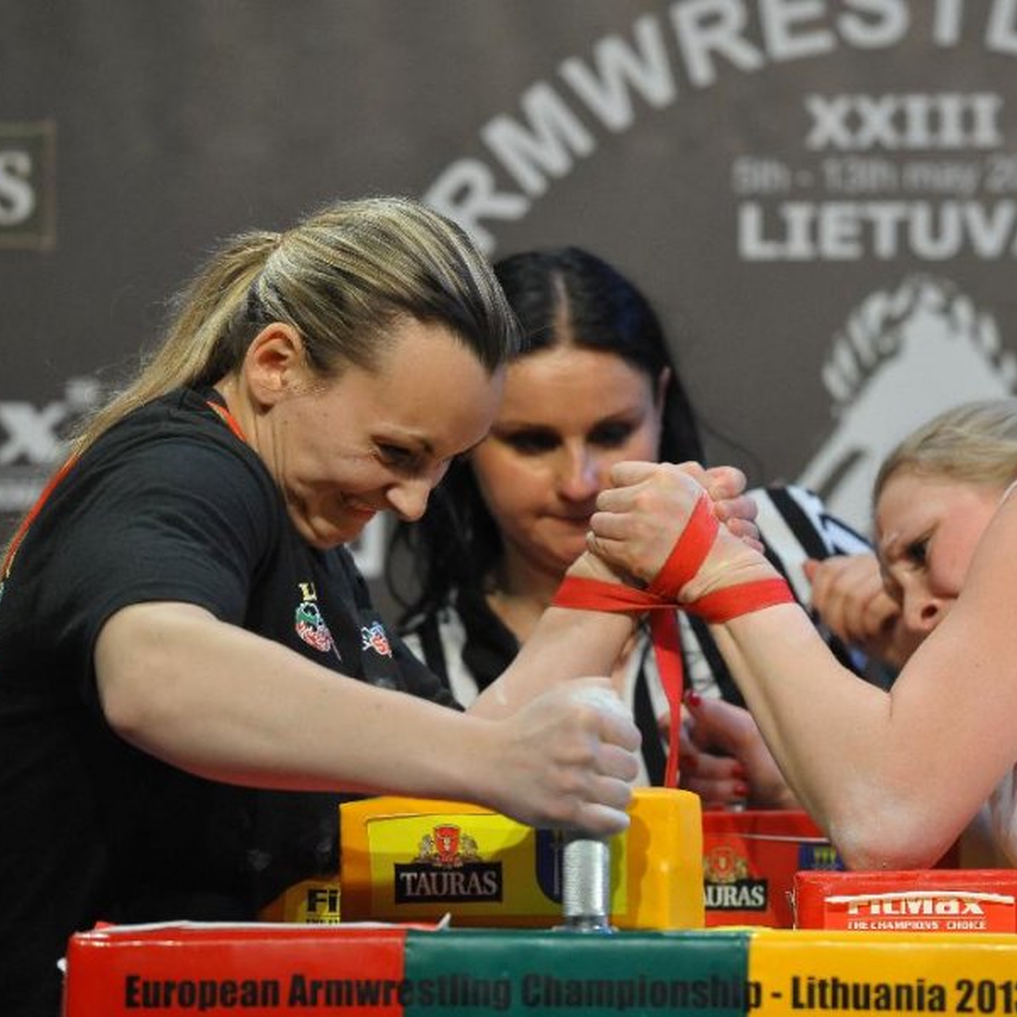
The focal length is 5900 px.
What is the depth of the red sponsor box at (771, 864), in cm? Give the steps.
Edge pixels: (704, 867), (843, 867)
Actual size ≈ 10.3 cm
Size in pixels = 843 − 704 = 139 px
Distance = focal length × actual size / size in pixels = 5900 × 10.3 / 139 = 437.2 cm
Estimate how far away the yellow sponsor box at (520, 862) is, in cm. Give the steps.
Edge pixels: (340, 857), (704, 857)
Actual size ≈ 24.4 cm
Size in pixels = 704 − 340 = 364 px
Distance = focal length × actual size / size in pixels = 5900 × 24.4 / 364 = 395.5 cm
